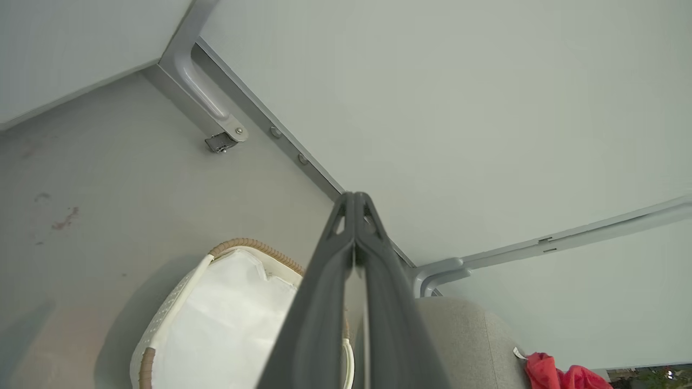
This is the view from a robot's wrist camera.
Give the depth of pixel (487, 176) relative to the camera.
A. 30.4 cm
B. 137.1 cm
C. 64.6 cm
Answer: C. 64.6 cm
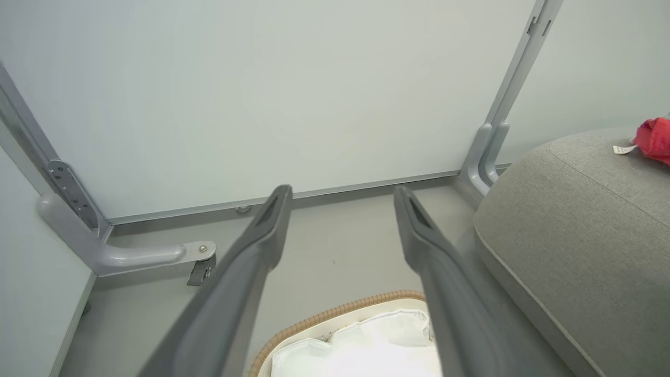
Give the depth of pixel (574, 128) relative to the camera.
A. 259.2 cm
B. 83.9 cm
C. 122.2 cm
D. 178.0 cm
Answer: B. 83.9 cm
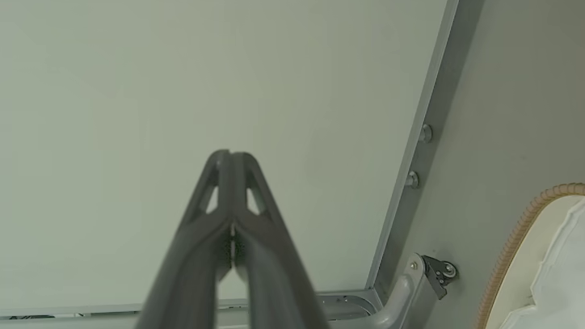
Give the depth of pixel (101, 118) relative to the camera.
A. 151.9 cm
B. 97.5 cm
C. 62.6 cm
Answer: C. 62.6 cm
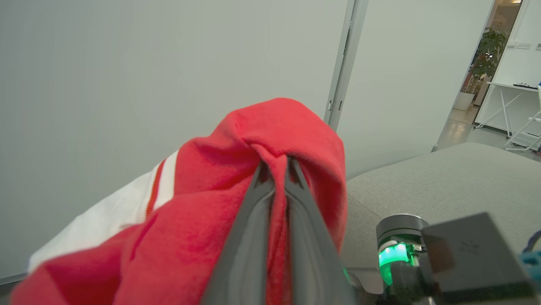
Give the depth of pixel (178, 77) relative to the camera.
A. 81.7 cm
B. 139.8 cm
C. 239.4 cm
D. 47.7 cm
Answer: D. 47.7 cm
